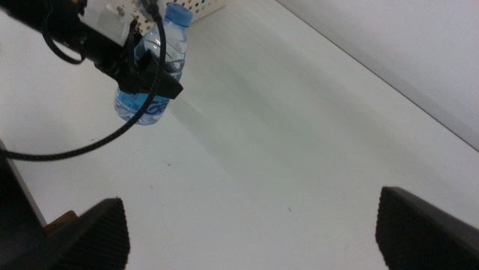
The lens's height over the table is 46.8 centimeters.
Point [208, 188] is 0.0 centimeters above the table.
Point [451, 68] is 6.0 centimeters above the table.
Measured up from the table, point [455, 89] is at 3.1 centimeters.
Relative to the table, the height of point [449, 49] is 8.7 centimeters.
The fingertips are 35.0 centimeters off the table.
